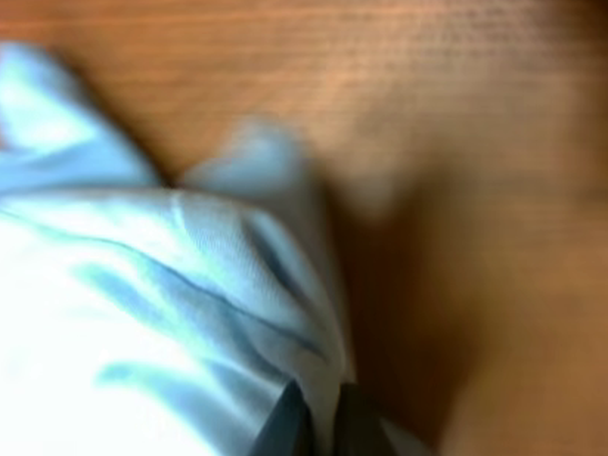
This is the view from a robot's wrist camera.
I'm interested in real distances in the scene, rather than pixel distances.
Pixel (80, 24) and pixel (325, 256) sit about 127 millimeters from each other.
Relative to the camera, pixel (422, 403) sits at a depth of 183 millimeters.
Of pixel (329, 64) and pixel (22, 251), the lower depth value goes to pixel (329, 64).
